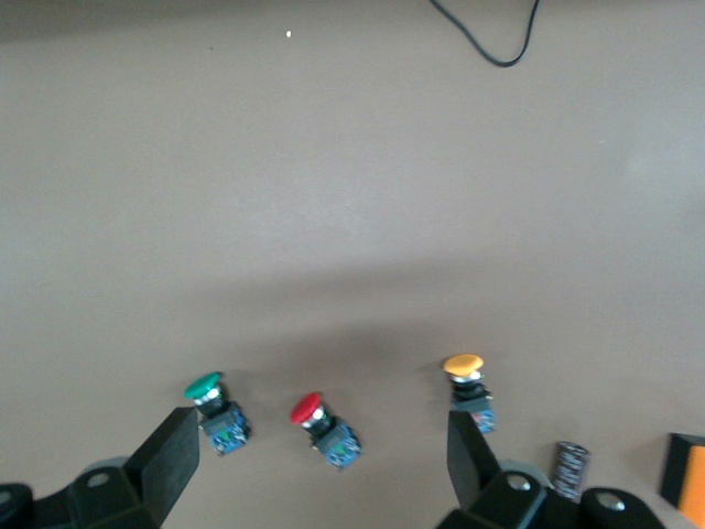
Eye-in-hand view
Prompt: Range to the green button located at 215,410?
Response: Close to 433 mm.

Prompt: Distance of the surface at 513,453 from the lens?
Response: It's 480 mm away.

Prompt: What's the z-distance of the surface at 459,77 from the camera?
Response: I'd estimate 449 mm.

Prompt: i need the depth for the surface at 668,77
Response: 460 mm from the camera.

